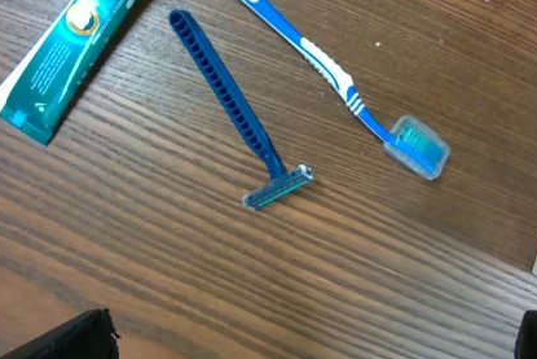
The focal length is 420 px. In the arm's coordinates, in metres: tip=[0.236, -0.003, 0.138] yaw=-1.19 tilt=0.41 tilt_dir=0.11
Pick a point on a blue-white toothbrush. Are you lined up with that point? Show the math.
Blue-white toothbrush: pixel (413, 143)
Where the gripper would land: (285, 223)
Gap right in the picture ≈ 0.071 m
Gap up in the picture ≈ 0.048 m
Picture right, in the arm's axes = (cos(yaw), sin(yaw)) = (cos(-1.19), sin(-1.19)) = (0.372, -0.928)
Picture up, in the arm's axes = (-sin(yaw), cos(yaw)) = (0.928, 0.372)
Move = gap right * picture right + gap up * picture up = 0.071 * (0.372, -0.928) + 0.048 * (0.928, 0.372) = (0.071, -0.048) m
Target = tip + move = (0.236, -0.003) + (0.071, -0.048) = (0.307, -0.051) m
Length of the move = sqrt(0.071^2 + (-0.048)^2) = 0.086 m
Lined up (within 0.02 m)? 0.086 >= 0.02, so no
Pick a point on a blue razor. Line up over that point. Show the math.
Blue razor: pixel (286, 182)
Where the gripper would land: (285, 223)
Gap right in the picture ≈ -0.001 m
Gap up in the picture ≈ 0.025 m
Picture right, in the arm's axes = (cos(yaw), sin(yaw)) = (cos(-1.19), sin(-1.19)) = (0.372, -0.928)
Picture up, in the arm's axes = (-sin(yaw), cos(yaw)) = (0.928, 0.372)
Move = gap right * picture right + gap up * picture up = -0.001 * (0.372, -0.928) + 0.025 * (0.928, 0.372) = (0.023, 0.010) m
Target = tip + move = (0.236, -0.003) + (0.023, 0.010) = (0.259, 0.007) m
Length of the move = sqrt(0.023^2 + 0.010^2) = 0.025 m
Lined up to begin with (within 0.02 m)? 0.025 >= 0.02, so no
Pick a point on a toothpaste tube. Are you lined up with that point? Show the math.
Toothpaste tube: pixel (30, 97)
Where the gripper would land: (285, 223)
Gap right in the picture ≈ -0.133 m
Gap up in the picture ≈ 0.067 m
Picture right, in the arm's axes = (cos(yaw), sin(yaw)) = (cos(-1.19), sin(-1.19)) = (0.372, -0.928)
Picture up, in the arm's axes = (-sin(yaw), cos(yaw)) = (0.928, 0.372)
Move = gap right * picture right + gap up * picture up = -0.133 * (0.372, -0.928) + 0.067 * (0.928, 0.372) = (0.013, 0.148) m
Target = tip + move = (0.236, -0.003) + (0.013, 0.148) = (0.249, 0.145) m
Length of the move = sqrt(0.013^2 + 0.148^2) = 0.149 m
Lined up (within 0.02 m)? 0.149 >= 0.02, so no
